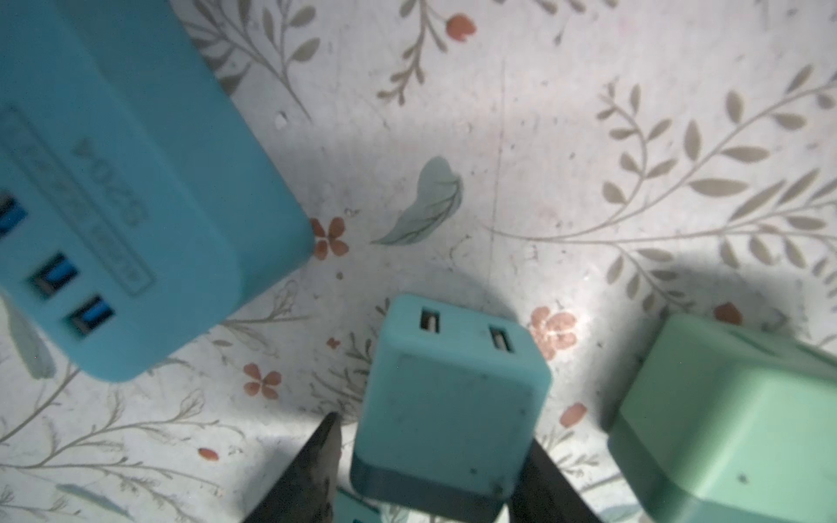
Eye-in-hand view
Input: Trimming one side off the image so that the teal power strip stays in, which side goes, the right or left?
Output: right
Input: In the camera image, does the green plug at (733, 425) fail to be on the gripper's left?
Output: yes
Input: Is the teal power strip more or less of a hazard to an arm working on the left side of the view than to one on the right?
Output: more
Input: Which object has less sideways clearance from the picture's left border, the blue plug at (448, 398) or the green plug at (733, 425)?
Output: the blue plug
